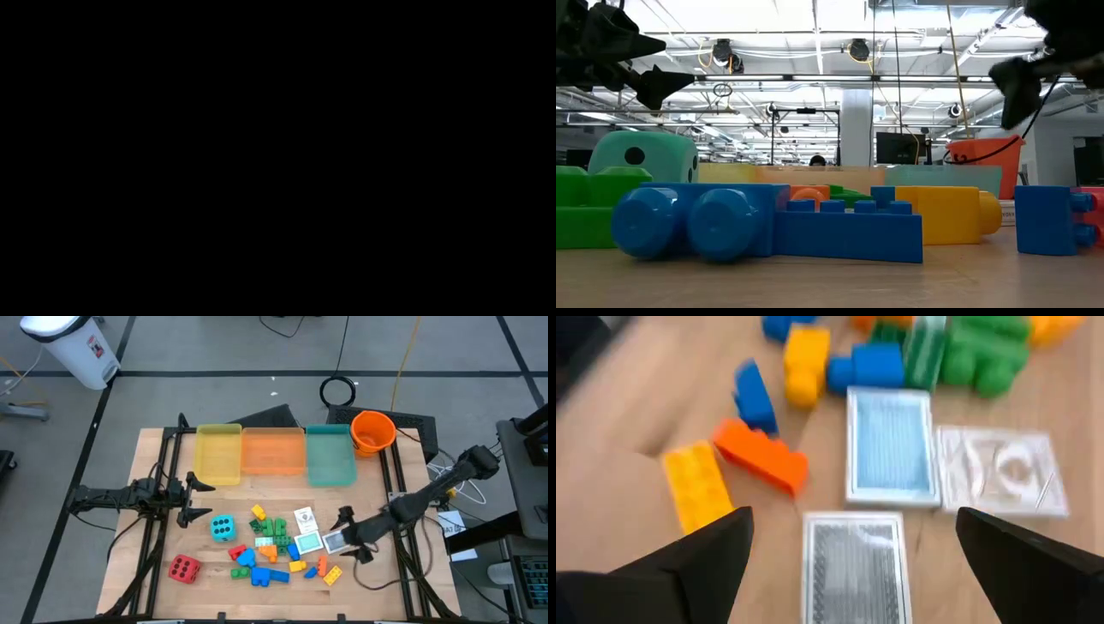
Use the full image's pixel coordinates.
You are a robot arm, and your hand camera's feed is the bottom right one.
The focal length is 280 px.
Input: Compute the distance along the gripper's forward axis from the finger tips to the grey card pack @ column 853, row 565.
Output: 2.3 inches ahead.
